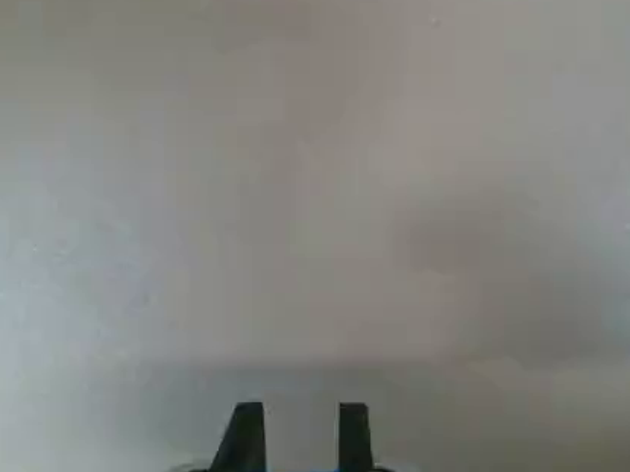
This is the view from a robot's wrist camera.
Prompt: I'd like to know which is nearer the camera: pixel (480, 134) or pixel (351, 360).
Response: pixel (480, 134)

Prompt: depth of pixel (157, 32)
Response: 17.1 cm

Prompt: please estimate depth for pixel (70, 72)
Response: 18.0 cm

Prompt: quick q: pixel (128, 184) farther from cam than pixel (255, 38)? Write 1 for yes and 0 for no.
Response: 1

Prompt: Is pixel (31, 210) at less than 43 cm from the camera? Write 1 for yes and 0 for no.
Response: 1

